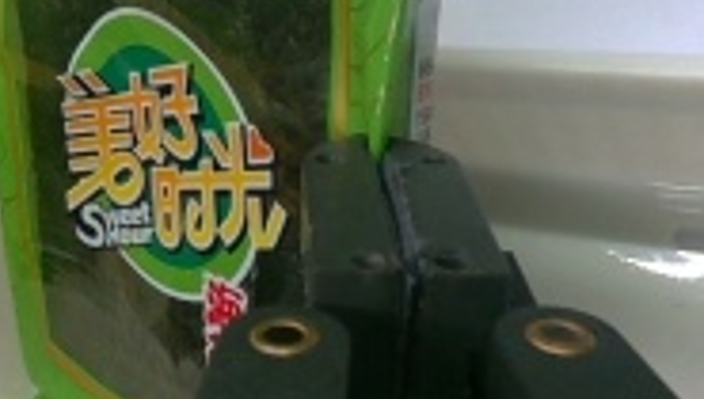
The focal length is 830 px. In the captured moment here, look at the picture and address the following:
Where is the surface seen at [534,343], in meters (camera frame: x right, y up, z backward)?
(0.015, -0.012, -0.072)

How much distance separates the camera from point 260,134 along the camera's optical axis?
0.12 meters

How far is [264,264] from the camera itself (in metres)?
0.12

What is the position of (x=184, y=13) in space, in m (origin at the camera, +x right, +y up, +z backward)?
(-0.024, 0.027, -0.116)

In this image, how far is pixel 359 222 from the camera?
0.09 meters

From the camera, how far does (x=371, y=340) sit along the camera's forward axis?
0.256 feet

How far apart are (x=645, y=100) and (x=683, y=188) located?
0.02 metres

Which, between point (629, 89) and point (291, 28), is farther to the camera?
point (629, 89)

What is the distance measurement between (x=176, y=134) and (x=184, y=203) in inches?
0.42

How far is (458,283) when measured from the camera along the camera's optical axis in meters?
0.08

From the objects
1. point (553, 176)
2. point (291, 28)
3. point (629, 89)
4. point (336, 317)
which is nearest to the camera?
point (336, 317)

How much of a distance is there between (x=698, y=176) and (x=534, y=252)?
34 millimetres

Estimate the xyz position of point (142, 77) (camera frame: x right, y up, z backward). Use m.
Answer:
(-0.032, 0.019, -0.126)

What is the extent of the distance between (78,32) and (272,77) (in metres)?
0.04

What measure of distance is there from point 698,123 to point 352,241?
0.09 metres

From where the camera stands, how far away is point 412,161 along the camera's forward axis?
3.89 inches

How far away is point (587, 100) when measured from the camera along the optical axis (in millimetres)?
145

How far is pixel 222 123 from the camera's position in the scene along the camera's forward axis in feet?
0.39

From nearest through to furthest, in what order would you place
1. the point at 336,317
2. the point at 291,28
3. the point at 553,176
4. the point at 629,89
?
the point at 336,317
the point at 291,28
the point at 629,89
the point at 553,176

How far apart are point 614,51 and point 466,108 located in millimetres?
45

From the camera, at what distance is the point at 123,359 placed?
6.13 inches

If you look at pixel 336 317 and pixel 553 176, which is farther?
pixel 553 176
